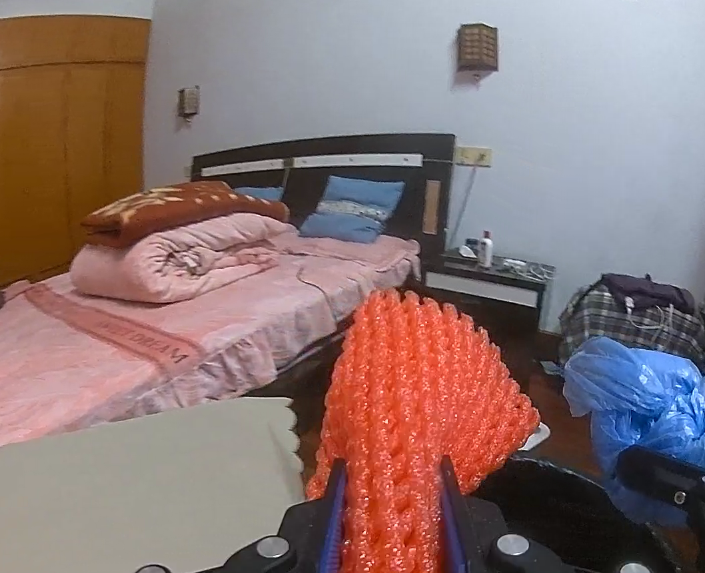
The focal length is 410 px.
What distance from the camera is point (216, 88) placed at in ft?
8.437

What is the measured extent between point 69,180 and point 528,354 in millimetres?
3397

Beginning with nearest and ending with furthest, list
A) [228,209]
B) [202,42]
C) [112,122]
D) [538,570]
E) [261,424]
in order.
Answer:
1. [538,570]
2. [261,424]
3. [228,209]
4. [202,42]
5. [112,122]

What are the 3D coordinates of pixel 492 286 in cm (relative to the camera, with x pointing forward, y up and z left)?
(147.2, 0.9, -52.3)

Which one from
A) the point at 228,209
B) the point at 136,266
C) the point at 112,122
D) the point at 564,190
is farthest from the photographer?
the point at 112,122

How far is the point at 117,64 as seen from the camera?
8.913 ft

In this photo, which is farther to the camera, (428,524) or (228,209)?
(228,209)

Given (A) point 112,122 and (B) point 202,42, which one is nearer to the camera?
(B) point 202,42

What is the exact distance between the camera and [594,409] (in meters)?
0.164

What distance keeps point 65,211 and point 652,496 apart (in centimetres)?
359.9

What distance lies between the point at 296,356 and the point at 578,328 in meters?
1.049

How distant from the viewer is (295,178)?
89.28 inches

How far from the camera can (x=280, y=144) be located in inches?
91.34

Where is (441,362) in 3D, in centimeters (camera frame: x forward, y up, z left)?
(13.7, -2.6, -3.1)

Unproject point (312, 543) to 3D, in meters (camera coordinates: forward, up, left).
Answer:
(0.074, -0.054, 0.010)

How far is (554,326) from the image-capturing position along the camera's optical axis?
5.574 ft

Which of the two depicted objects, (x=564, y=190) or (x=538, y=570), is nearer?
(x=538, y=570)

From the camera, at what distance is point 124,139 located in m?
3.002

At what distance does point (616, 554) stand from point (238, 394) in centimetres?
93.1

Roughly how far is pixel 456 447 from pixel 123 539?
1.245ft

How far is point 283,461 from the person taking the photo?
0.459 metres

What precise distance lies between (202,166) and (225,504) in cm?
275.8

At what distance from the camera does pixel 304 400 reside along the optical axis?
48.56 inches
